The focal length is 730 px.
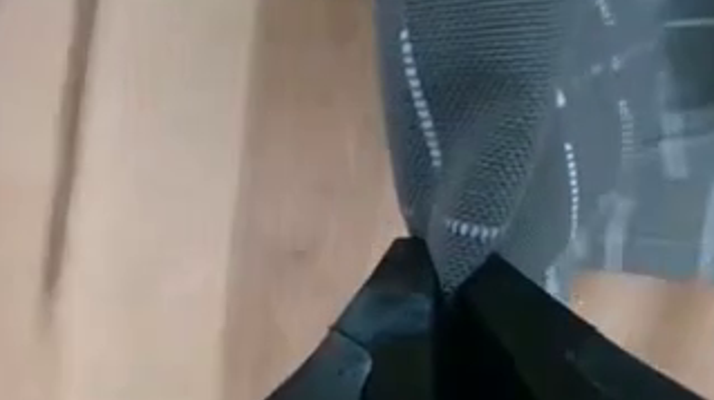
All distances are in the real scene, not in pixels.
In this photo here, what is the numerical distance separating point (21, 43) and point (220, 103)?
0.058m

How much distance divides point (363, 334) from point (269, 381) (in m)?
0.174

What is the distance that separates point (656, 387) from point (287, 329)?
177 mm

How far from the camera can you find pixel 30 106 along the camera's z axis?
0.684ft

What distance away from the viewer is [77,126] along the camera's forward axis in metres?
0.211

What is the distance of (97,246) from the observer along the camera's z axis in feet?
0.732

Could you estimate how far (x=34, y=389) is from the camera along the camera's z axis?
0.240m

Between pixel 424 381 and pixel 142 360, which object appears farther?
pixel 142 360

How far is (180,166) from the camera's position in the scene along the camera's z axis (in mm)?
215

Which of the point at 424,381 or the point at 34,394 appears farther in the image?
the point at 34,394

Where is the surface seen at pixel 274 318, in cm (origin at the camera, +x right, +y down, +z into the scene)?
(-2.6, 3.7, 23.3)

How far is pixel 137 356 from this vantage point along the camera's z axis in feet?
0.776

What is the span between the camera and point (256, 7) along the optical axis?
0.200 meters

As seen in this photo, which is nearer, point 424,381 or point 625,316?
point 424,381

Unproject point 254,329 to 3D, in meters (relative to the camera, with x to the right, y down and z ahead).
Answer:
(-0.033, 0.041, 0.234)

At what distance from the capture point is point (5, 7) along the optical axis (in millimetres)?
199

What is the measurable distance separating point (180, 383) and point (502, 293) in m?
0.176

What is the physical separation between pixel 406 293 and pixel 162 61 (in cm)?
14.2

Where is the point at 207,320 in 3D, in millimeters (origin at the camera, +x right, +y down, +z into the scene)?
(-47, 38, 233)

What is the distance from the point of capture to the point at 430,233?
100 mm
